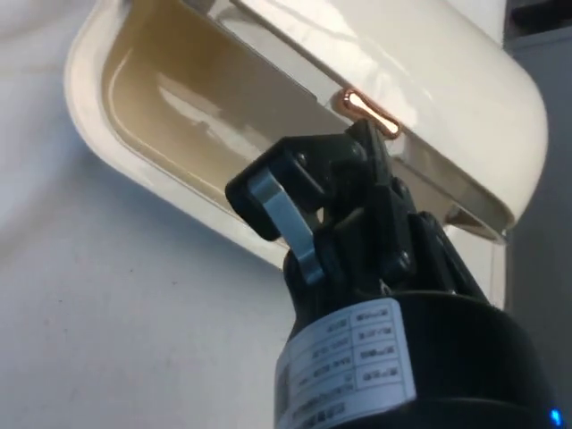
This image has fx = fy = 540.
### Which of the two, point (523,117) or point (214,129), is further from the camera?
Point (214,129)

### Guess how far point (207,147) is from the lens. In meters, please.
~0.555 m

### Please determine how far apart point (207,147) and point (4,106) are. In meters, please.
~0.187 m

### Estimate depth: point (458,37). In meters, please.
~0.354 m

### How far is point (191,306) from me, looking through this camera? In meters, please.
~0.578 m

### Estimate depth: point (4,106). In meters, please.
~0.501 m

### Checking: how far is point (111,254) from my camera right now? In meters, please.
~0.548 m

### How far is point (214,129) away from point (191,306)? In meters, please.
~0.188 m

